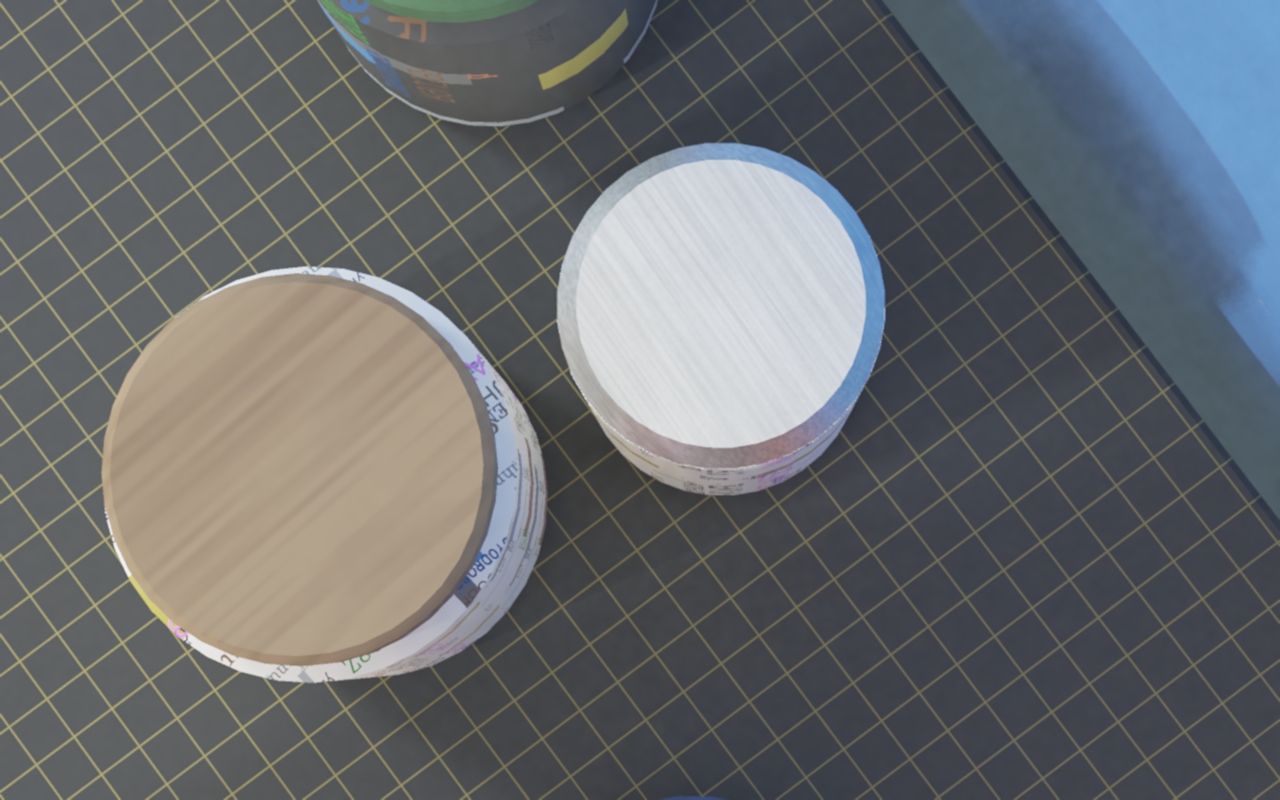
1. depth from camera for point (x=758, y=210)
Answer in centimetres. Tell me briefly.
About 64.7 cm.
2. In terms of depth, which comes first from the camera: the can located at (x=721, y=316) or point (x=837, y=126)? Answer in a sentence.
The nearer one is the can located at (x=721, y=316).
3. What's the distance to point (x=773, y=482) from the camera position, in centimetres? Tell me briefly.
Estimated at 74.5 cm.
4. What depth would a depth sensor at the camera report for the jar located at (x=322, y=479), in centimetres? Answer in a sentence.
It's about 63.1 cm away.
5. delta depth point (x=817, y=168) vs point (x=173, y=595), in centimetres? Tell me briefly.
Roughly 14.0 cm farther from the camera.
